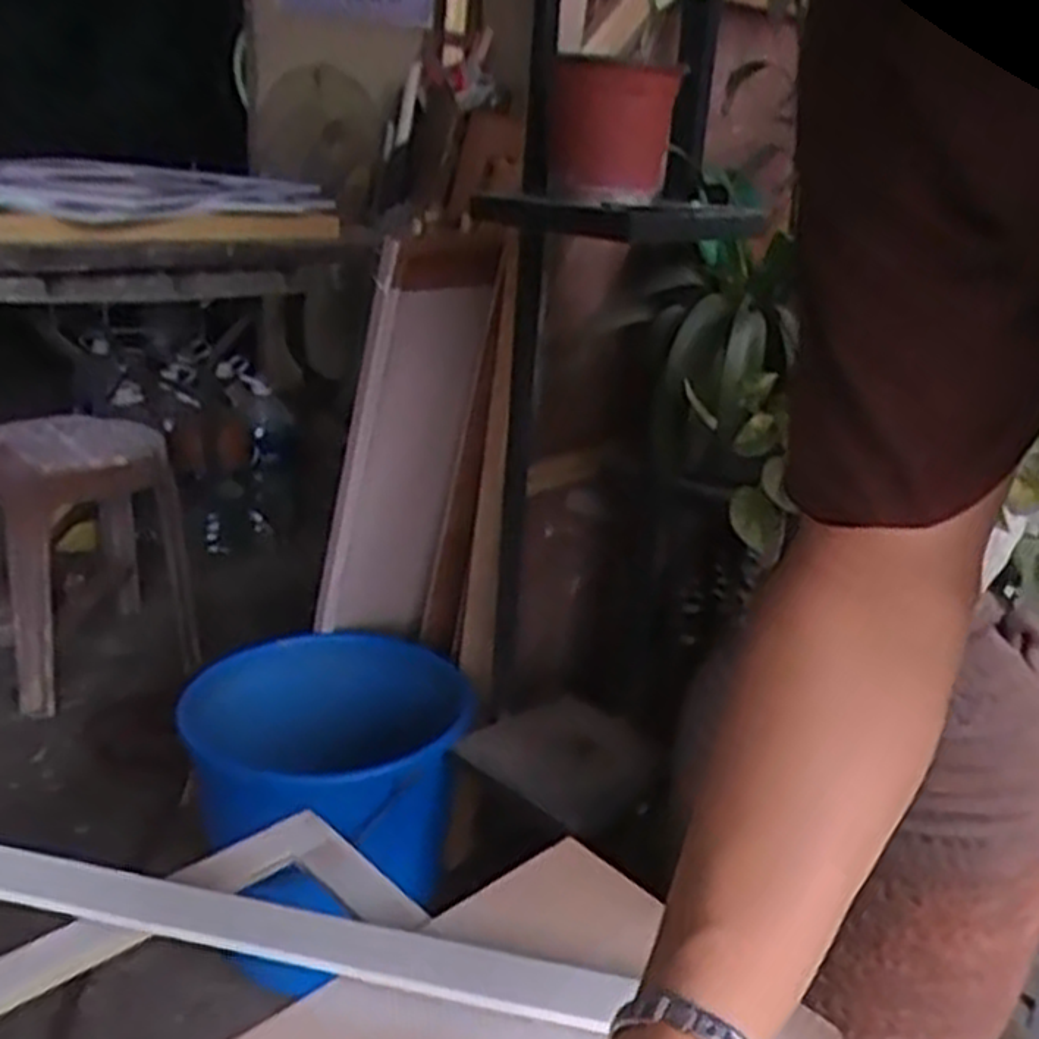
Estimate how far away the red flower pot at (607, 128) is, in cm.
99.1
